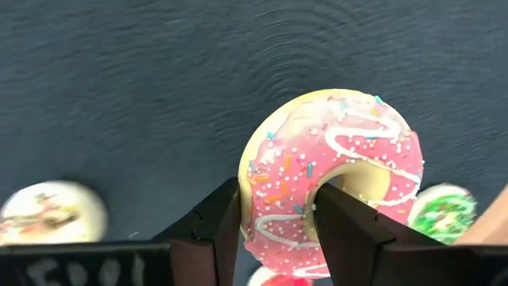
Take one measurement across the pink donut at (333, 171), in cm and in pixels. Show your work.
True span ~ 7.5 cm
Edges: (243, 233), (406, 122)
Span in pixels = sqrt((406 - 243)**2 + (233 - 122)**2) = 197 px
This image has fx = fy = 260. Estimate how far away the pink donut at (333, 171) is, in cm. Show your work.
Depth = focal length * true span / span in pixels = 260 * 7.5 / 197 = 9.9 cm
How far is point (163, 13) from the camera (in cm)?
12.4
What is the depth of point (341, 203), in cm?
8.0
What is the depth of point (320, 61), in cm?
14.5
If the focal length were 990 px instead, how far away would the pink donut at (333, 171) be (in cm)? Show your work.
Depth = focal length * true span / span in pixels = 990 * 7.5 / 197 = 37.7 cm
